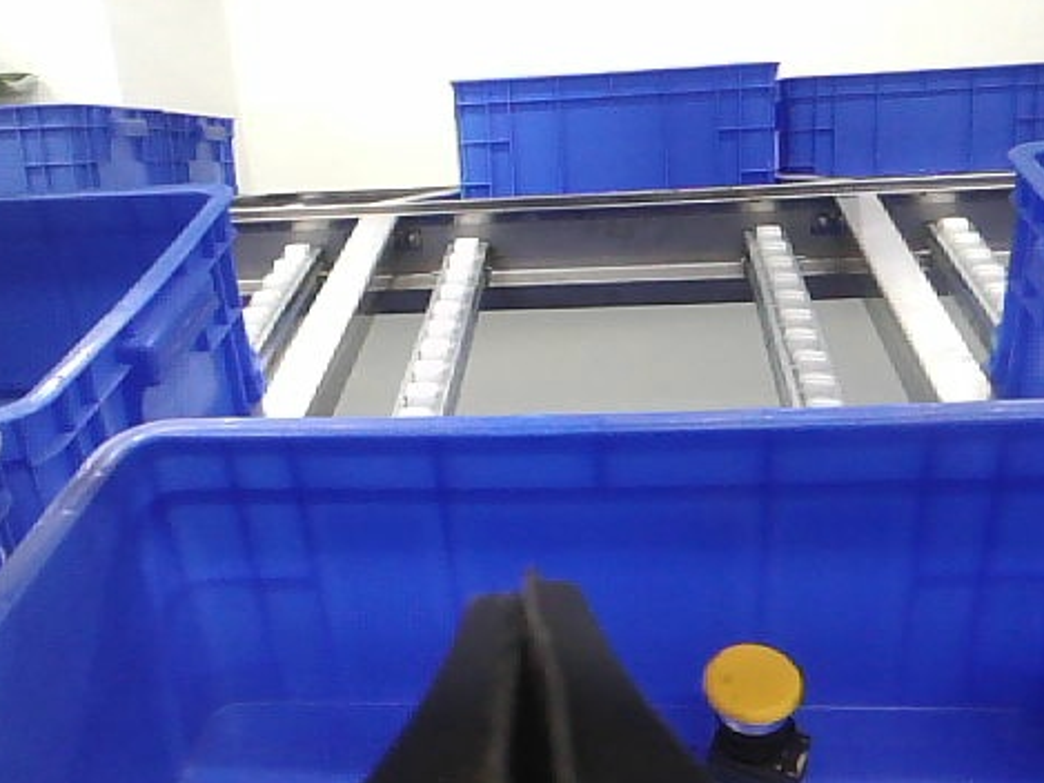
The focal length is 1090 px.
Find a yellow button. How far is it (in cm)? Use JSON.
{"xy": [755, 686], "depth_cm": 42.8}
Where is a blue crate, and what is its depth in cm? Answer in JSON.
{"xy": [660, 130], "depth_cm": 139.0}
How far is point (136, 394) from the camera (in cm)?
59.4
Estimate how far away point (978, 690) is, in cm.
49.6
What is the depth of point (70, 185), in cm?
151.4
